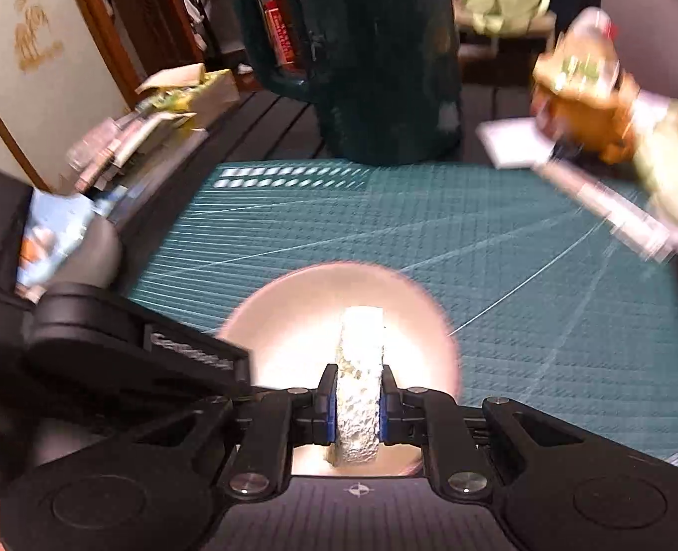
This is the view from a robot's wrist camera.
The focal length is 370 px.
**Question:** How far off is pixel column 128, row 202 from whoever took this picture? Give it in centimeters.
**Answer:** 37.6cm

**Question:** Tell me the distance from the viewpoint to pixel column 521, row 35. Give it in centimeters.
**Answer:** 80.0cm

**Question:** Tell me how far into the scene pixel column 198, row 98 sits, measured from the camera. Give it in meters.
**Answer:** 0.435m

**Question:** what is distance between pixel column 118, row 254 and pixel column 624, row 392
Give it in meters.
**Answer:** 0.427m

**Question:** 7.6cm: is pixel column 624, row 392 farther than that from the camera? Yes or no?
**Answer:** yes

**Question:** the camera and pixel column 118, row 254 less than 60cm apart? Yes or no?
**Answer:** yes

